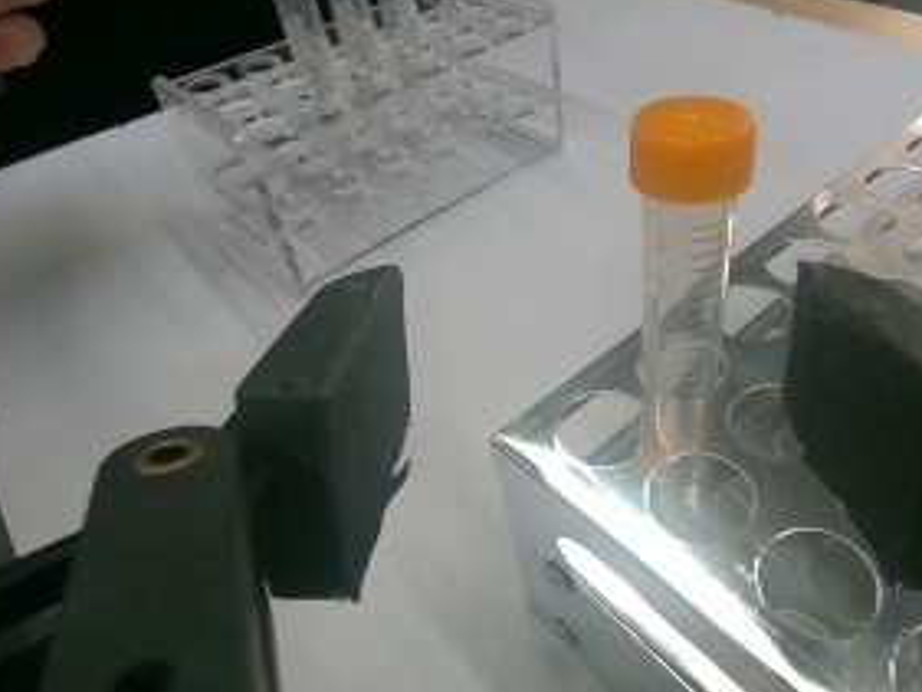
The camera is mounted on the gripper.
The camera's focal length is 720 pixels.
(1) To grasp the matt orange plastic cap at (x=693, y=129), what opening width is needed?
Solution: 0.020 meters
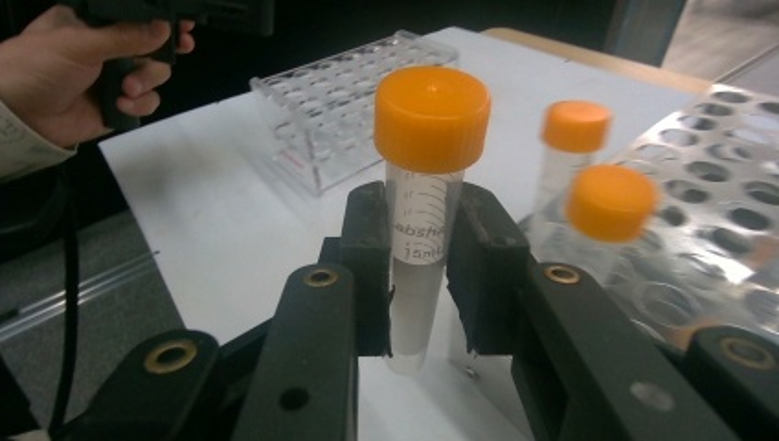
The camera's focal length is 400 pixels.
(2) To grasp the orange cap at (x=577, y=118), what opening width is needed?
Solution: 0.019 meters
